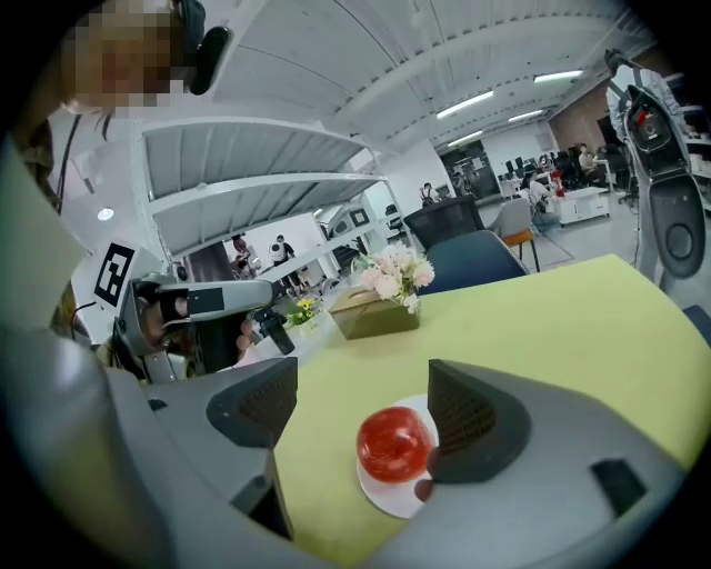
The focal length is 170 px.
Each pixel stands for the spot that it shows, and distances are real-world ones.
Euclidean distance the spot at pixel (369,123) to the spot at pixel (457,331)	388.7 centimeters
the spot at pixel (369,123) farther than the spot at pixel (457,331) by	228.2 centimeters
the spot at pixel (297,268) depth (from camera)	72.9 centimeters
farther from lens, the spot at pixel (434,298) or the spot at pixel (403,282)	The spot at pixel (434,298)
